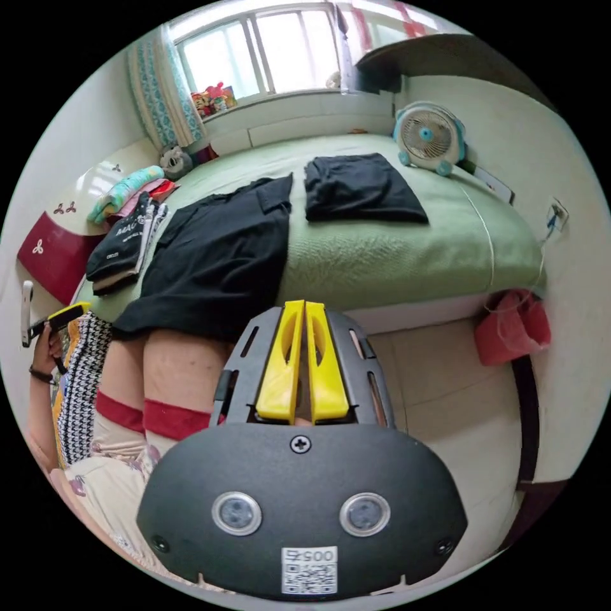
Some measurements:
> Report the depth value at the smaller folded black garment at (360,188). Measure in m. Digits only.
0.379
> How far is the surface at (452,270) from me, looking through this camera? Measure in m. Digits only.
0.325
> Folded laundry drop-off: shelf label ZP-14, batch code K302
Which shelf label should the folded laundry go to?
Shelf label ZP-14
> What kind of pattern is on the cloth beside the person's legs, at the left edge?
It has a black-and-white houndstooth-like pattern.
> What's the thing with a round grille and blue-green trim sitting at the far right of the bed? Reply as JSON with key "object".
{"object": "fan"}
> How far off is the surface at (186,280) from whoever took this picture? Measure in m. Digits only.
0.375
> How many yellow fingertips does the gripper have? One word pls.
Two
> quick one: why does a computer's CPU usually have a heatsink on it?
It draws heat away from the chip so it doesn't overheat and slow down or shut off.
